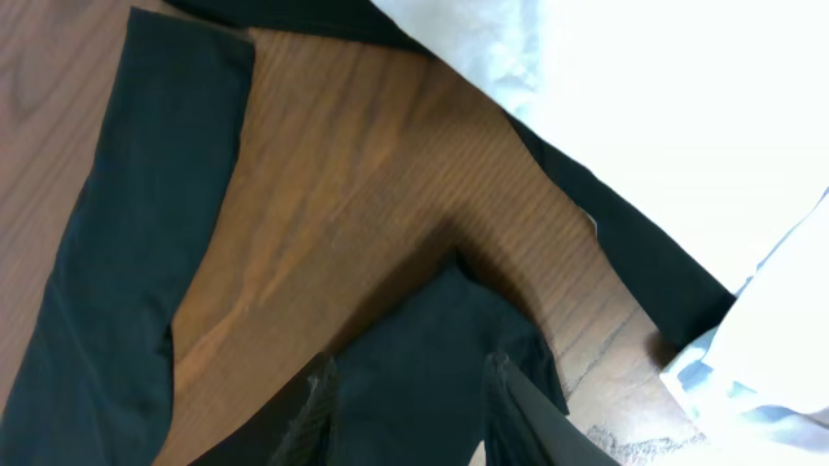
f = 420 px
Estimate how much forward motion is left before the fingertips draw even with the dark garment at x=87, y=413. 160 millimeters
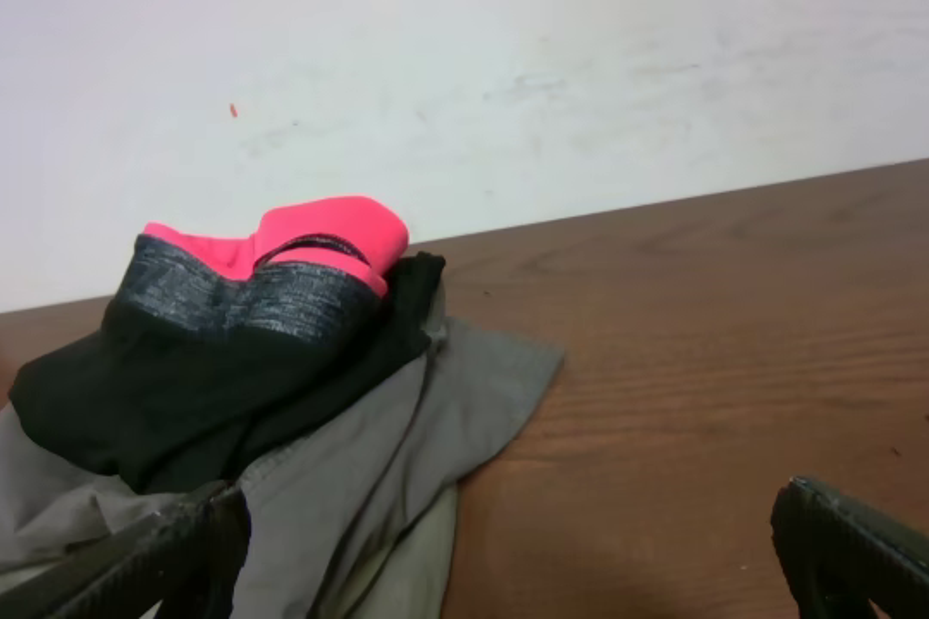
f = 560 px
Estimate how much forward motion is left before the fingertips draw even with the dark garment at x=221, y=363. 131 millimeters
